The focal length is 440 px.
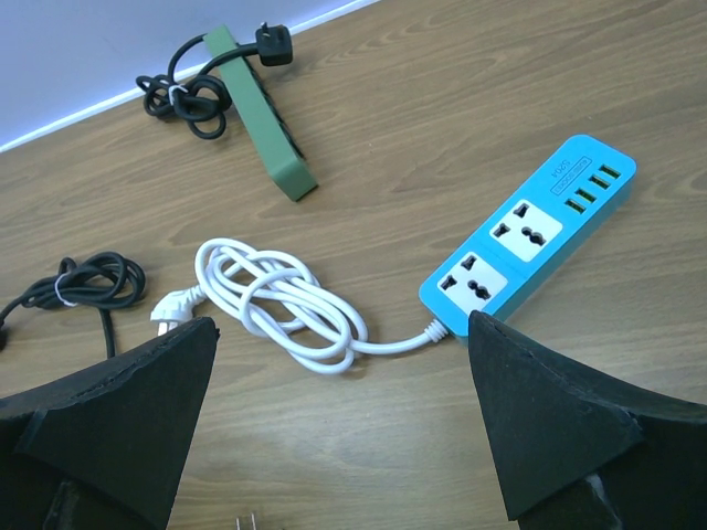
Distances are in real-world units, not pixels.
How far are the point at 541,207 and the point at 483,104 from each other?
0.130 m

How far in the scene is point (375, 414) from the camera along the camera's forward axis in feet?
1.001

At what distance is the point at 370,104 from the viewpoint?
1.361ft

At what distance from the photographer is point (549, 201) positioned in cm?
28.2

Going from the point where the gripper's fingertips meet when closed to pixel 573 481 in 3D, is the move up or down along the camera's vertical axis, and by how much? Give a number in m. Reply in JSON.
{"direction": "down", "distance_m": 0.018}

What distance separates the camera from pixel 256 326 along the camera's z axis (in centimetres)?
33.7

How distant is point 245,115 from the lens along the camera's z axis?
0.404 m

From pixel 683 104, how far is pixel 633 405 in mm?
329

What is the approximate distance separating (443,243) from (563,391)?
259 millimetres

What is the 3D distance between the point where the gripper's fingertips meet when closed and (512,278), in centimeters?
16.1

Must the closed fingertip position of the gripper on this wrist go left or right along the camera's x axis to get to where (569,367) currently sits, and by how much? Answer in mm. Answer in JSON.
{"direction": "right", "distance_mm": 52}

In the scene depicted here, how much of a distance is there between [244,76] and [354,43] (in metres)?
0.121

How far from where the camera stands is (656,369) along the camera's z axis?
25.3 cm

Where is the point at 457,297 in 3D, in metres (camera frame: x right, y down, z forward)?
(0.066, 0.019, 0.282)

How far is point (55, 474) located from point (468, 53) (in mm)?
423

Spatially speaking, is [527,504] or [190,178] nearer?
[527,504]

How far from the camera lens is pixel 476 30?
1.310ft

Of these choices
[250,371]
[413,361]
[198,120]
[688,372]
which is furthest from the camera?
[198,120]

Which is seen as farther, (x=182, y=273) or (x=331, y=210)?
(x=182, y=273)

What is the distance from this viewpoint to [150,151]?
52.1 cm

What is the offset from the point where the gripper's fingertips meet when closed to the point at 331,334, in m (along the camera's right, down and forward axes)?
(-0.012, 0.028, 0.163)

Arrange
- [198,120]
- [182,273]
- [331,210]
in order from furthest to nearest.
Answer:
[198,120] > [182,273] > [331,210]

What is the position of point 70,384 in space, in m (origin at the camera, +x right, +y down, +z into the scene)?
(-0.058, 0.024, 0.088)

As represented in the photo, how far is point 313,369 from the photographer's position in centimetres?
30.4

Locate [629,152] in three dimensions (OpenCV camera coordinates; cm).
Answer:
(19.3, -8.1, 30.5)

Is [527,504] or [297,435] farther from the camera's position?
[297,435]

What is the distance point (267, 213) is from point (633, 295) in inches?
11.87
